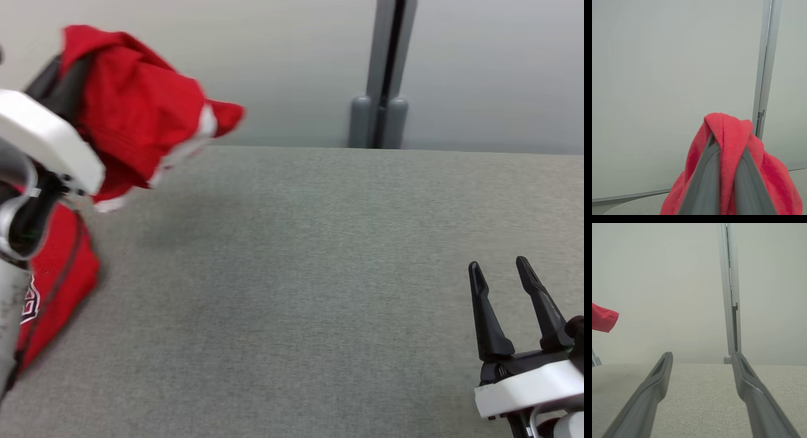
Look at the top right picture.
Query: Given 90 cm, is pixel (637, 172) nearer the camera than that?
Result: yes
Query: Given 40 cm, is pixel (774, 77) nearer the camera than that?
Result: no
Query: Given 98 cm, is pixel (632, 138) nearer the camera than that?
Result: yes
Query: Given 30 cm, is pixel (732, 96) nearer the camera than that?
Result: no
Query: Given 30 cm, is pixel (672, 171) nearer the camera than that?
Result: no
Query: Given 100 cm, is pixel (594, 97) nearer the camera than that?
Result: yes
